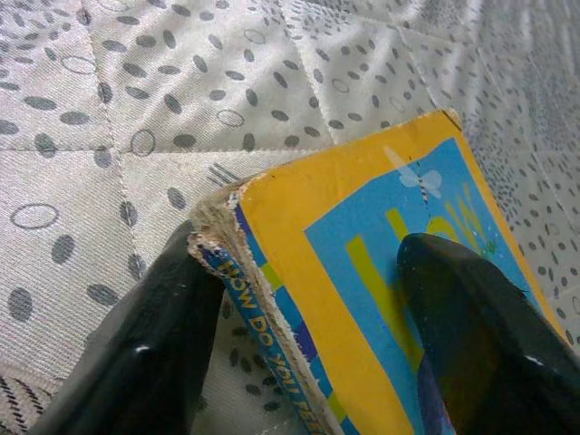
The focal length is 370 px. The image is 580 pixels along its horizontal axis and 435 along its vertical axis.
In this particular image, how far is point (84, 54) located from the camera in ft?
0.450

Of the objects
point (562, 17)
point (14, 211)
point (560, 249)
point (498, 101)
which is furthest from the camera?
point (562, 17)

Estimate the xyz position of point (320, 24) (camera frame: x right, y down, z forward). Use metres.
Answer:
(0.016, -0.112, 0.213)

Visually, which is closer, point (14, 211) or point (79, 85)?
point (14, 211)

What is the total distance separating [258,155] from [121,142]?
0.174ft

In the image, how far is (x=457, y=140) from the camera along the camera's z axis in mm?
196

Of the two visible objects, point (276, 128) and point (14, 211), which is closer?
point (14, 211)

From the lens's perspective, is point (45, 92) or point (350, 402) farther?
point (45, 92)

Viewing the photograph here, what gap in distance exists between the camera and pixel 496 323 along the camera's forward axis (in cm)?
6.3

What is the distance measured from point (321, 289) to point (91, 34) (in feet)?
0.439

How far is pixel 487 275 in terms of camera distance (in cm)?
7.2

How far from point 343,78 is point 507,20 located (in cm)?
27.6

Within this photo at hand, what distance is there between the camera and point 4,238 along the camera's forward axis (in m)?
0.103

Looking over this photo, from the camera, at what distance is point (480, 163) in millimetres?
237

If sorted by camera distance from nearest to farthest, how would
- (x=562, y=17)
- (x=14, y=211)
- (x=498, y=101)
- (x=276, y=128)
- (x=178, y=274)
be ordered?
(x=178, y=274) → (x=14, y=211) → (x=276, y=128) → (x=498, y=101) → (x=562, y=17)

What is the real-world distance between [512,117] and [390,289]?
250mm

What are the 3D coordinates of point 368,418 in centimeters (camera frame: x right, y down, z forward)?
(1.7, 4.6, 8.3)

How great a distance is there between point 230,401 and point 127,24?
0.150 m

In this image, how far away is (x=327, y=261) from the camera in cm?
9.4

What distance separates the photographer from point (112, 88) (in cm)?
13.7

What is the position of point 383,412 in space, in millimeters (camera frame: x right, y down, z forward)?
(22, 47, 88)

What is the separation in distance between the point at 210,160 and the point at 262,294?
83 millimetres

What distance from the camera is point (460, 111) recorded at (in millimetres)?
251
